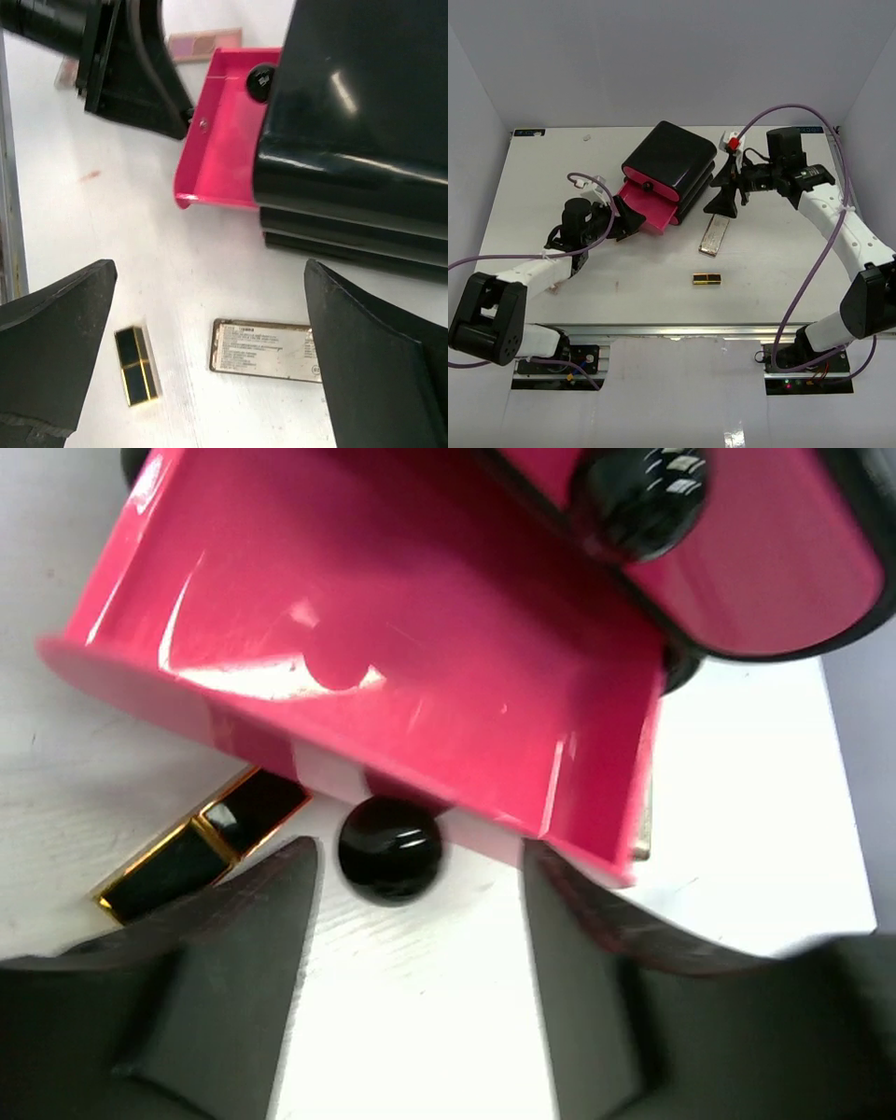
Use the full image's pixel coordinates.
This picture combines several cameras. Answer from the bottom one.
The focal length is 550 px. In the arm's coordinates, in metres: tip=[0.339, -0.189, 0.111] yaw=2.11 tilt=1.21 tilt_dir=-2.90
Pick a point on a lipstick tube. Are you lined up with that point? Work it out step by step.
Lipstick tube: at (203, 847)
Where the gripper would land if it went straight down: (417, 850)
Error right in the image ≈ -0.038 m
Error up in the image ≈ 0.004 m
Image right, in the arm's axes = (cos(yaw), sin(yaw)) = (cos(2.11), sin(2.11)) = (-0.513, 0.858)
Image up, in the arm's axes = (-sin(yaw), cos(yaw)) = (-0.858, -0.513)
Move = error right × image right + error up × image up = -0.038 × (-0.513, 0.858) + 0.004 × (-0.858, -0.513) = (0.016, -0.035) m
Goal = tip + move = (0.339, -0.189) + (0.016, -0.035) = (0.355, -0.224) m
Length of the move = √(0.016² + (-0.035)²) = 0.038 m
Lined up (within 0.02 m)? 0.038 ≥ 0.02, so no
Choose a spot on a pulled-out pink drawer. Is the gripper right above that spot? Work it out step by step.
Pulled-out pink drawer: at (378, 658)
Where the gripper would land if it went straight down: (417, 850)
Error right in the image ≈ -0.002 m
Error up in the image ≈ 0.063 m
Image right, in the arm's axes = (cos(yaw), sin(yaw)) = (cos(2.11), sin(2.11)) = (-0.513, 0.858)
Image up, in the arm's axes = (-sin(yaw), cos(yaw)) = (-0.858, -0.513)
Move = error right × image right + error up × image up = -0.002 × (-0.513, 0.858) + 0.063 × (-0.858, -0.513) = (-0.053, -0.034) m
Goal = tip + move = (0.339, -0.189) + (-0.053, -0.034) = (0.286, -0.223) m
Length of the move = √((-0.053)² + (-0.034)²) = 0.063 m
Lined up (within 0.02 m)? 0.063 ≥ 0.02, so no
